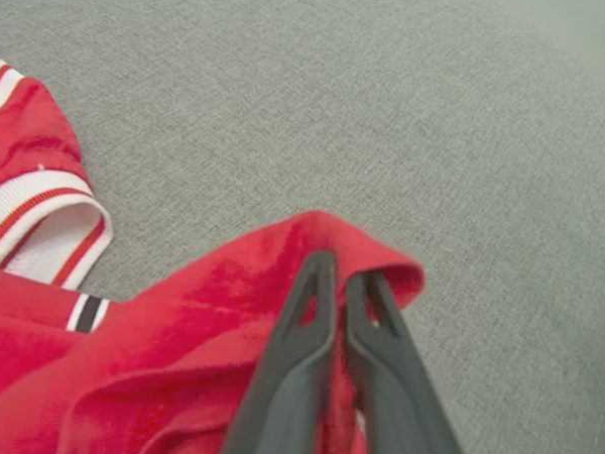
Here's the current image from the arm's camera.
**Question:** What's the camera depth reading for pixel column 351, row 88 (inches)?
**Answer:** The depth of pixel column 351, row 88 is 11.1 inches.

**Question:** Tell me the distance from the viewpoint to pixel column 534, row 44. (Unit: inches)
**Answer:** Relative to the camera, pixel column 534, row 44 sits at a depth of 15.3 inches.

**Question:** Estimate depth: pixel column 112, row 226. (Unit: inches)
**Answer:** In this image, the depth of pixel column 112, row 226 is roughly 7.5 inches.

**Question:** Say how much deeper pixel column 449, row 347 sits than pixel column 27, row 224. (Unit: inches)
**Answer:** The depth offset of pixel column 449, row 347 relative to pixel column 27, row 224 is 1.7 inches.

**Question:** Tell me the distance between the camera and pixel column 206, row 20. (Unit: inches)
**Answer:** Pixel column 206, row 20 lies at roughly 11.3 inches from the camera.

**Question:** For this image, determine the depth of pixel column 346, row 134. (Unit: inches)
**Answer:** From where the picture was taken, pixel column 346, row 134 is about 10.1 inches away.

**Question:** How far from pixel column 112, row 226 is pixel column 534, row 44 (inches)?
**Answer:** The segment joining pixel column 534, row 44 and pixel column 112, row 226 has a length of 14.0 inches.

